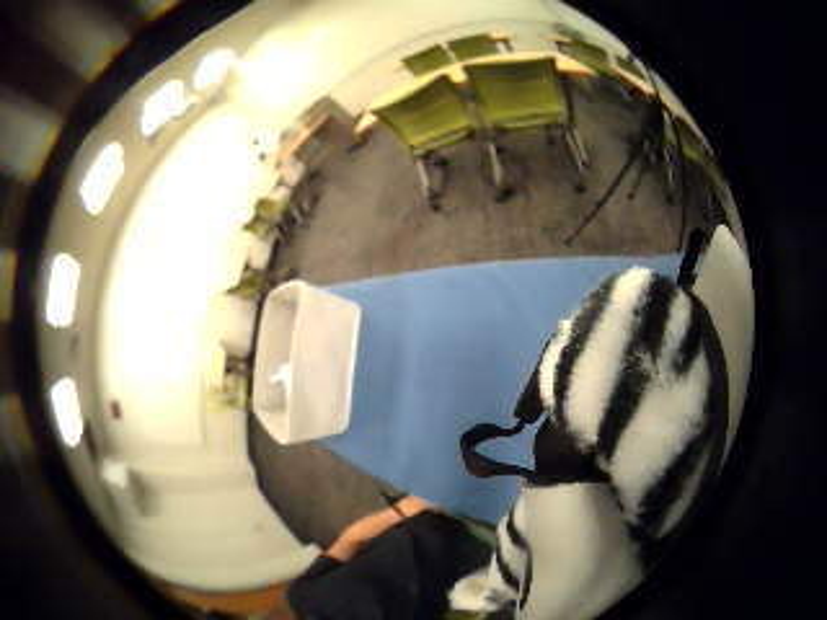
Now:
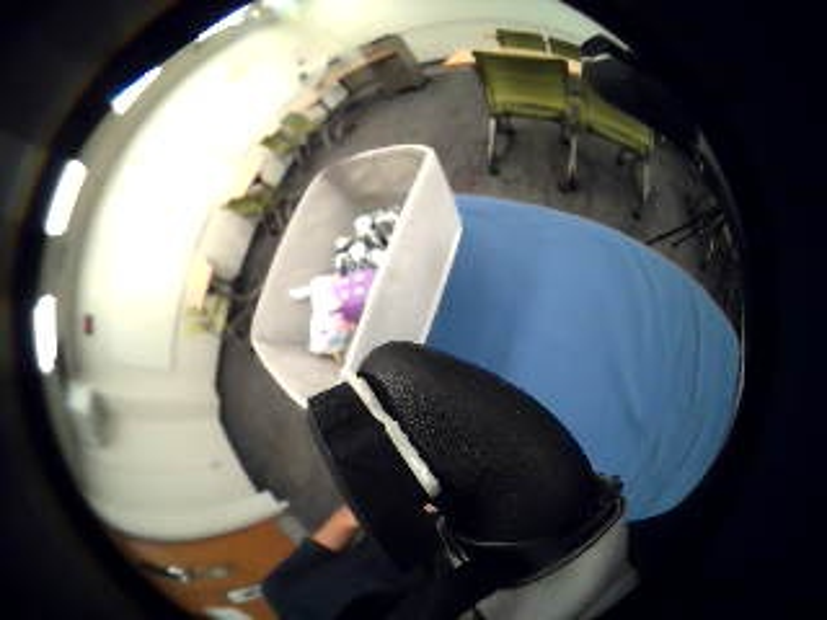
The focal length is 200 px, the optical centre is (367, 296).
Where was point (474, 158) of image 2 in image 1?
[416, 201]
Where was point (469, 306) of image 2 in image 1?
[365, 360]
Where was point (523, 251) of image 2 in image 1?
[393, 312]
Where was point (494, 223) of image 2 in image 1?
[375, 295]
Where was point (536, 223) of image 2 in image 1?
[401, 285]
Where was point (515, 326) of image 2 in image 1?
[394, 370]
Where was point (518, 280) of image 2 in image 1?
[391, 335]
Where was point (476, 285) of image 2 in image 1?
[368, 345]
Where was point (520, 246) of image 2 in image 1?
[391, 309]
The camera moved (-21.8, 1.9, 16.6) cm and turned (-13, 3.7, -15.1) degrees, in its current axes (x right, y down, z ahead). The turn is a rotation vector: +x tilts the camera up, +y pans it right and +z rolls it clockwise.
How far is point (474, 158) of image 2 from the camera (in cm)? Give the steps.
In image 1: (416, 201)
Lens distortion: too large to triangulate
Estimated depth ~ 110.8 cm
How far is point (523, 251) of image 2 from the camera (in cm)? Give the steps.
In image 1: (393, 312)
Lens distortion: too large to triangulate
Estimated depth ~ 26.5 cm
